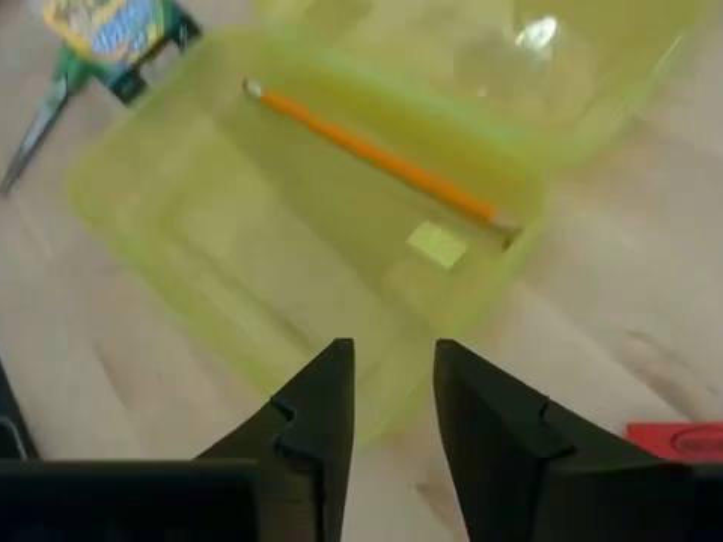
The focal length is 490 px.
**Question:** I want to know how far the spot at pixel (341, 83) is from the camera.
**Answer:** Approximately 11.1 in

**Question:** Roughly how much farther back than the spot at pixel (95, 316) is the spot at pixel (95, 82)?
**Answer:** Approximately 3.3 in

**Question:** Range to the spot at pixel (680, 386)?
**Answer:** Approximately 7.3 in

